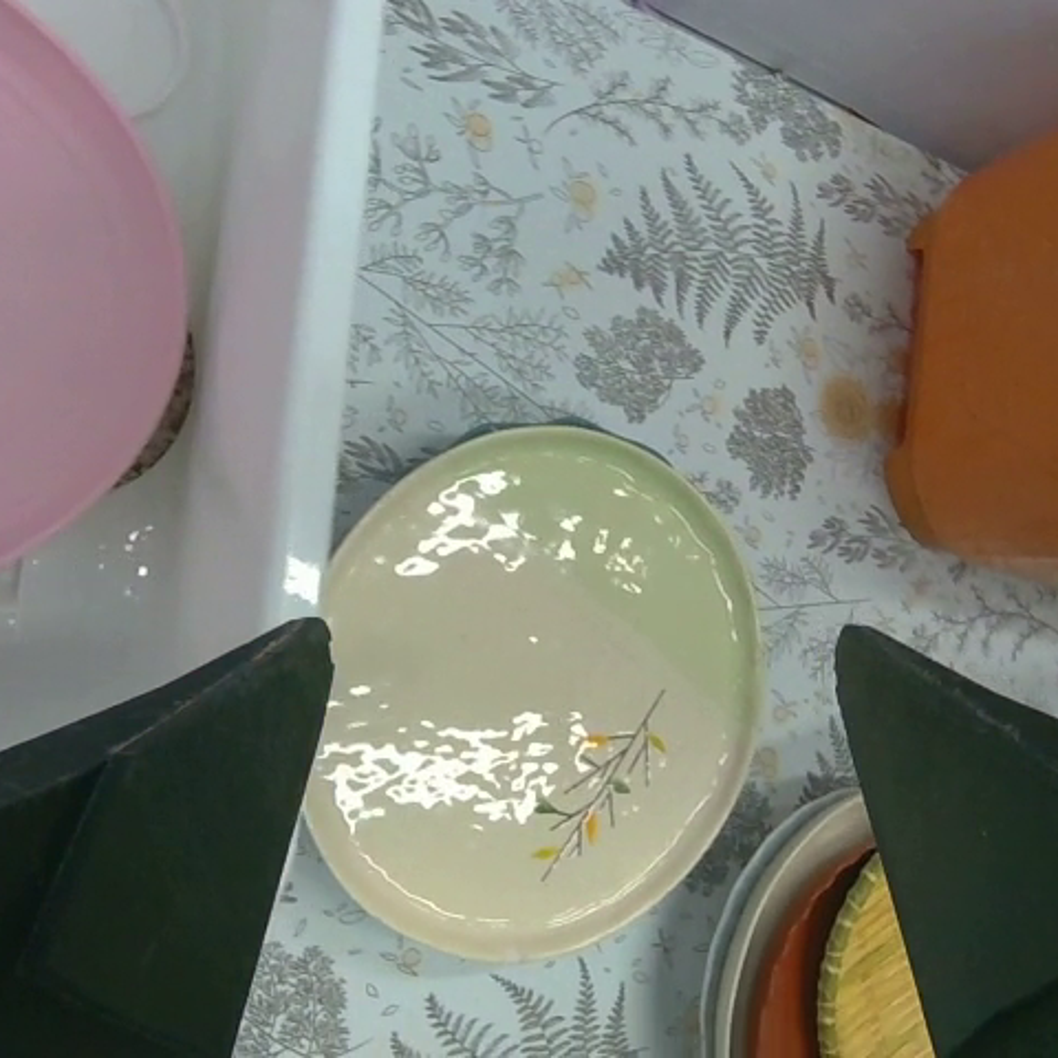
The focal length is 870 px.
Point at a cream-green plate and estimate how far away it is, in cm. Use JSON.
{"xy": [543, 686], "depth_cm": 34.6}
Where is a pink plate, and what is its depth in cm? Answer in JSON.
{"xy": [12, 289], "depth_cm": 25.0}
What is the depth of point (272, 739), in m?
0.124
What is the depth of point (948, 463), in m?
0.459
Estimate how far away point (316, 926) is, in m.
0.341
